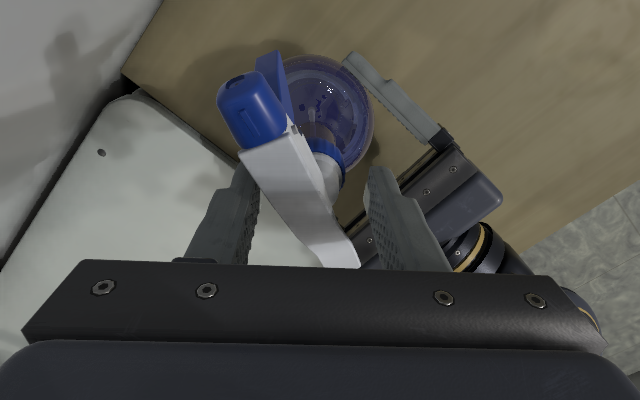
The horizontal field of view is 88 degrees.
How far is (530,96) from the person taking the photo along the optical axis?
0.274 m

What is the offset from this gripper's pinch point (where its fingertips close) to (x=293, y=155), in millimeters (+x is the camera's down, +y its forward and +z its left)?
(-4, -62, 6)

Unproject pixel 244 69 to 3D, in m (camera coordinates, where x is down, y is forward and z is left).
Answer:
(-0.101, 0.258, 0.058)

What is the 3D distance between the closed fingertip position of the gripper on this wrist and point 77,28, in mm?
138

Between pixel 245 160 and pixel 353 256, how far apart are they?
0.254 ft

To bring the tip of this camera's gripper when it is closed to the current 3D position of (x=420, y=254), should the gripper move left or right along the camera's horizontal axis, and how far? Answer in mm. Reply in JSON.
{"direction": "right", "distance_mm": 34}

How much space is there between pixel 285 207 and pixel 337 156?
0.055 metres

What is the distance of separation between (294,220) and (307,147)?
3.0 centimetres

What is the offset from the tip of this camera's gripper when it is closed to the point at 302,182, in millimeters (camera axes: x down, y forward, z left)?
(4, -54, 3)

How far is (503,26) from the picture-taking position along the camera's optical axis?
24.7cm

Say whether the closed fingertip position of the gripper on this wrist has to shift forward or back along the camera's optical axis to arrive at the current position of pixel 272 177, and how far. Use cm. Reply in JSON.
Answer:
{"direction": "back", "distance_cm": 5.7}

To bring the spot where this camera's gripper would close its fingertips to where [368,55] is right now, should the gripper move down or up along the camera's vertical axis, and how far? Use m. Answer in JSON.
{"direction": "up", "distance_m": 0.101}

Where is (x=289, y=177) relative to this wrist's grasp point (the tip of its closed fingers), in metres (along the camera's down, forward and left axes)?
(0.002, -0.056, 0.007)

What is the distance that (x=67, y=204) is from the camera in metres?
0.303

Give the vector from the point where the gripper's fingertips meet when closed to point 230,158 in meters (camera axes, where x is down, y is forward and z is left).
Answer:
(-0.027, 0.133, 0.077)

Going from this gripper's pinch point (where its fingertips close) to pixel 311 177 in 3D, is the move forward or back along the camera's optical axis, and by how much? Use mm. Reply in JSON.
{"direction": "back", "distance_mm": 55}

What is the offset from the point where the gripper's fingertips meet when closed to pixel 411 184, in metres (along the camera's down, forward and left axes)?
(-0.001, 0.050, -0.061)

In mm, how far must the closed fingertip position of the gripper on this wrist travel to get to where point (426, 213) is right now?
91

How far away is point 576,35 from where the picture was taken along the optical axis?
0.824 ft

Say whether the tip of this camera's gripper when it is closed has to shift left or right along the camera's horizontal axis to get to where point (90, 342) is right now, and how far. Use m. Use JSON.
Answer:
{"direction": "left", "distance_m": 0.038}
